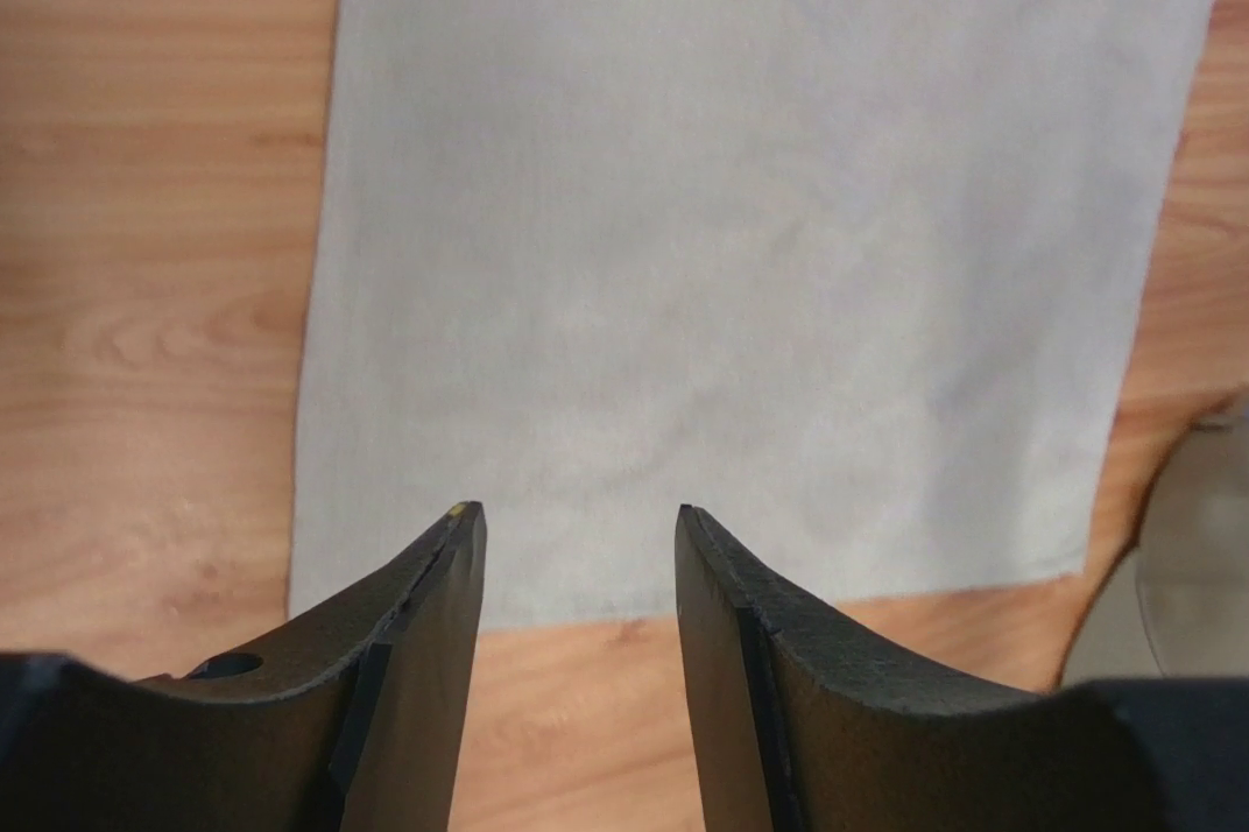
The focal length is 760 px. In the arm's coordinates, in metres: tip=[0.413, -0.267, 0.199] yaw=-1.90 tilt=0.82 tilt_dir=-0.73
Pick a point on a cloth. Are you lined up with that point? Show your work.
Cloth: pixel (736, 237)
Going straight down, the gripper lands at: (413, 412)
Gap right in the image ≈ 0.156 m
Gap up in the image ≈ 0.081 m
Image right, in the arm's axes = (cos(yaw), sin(yaw)) = (cos(-1.90), sin(-1.90)) = (-0.323, -0.946)
Image up, in the arm's axes = (-sin(yaw), cos(yaw)) = (0.946, -0.323)
Move = gap right * image right + gap up * image up = 0.156 * (-0.323, -0.946) + 0.081 * (0.946, -0.323) = (0.026, -0.174) m
Target = tip + move = (0.413, -0.267) + (0.026, -0.174) = (0.439, -0.441) m
Length of the move = sqrt(0.026^2 + (-0.174)^2) = 0.176 m
Lined up (within 0.02 m)? 0.176 >= 0.02, so no
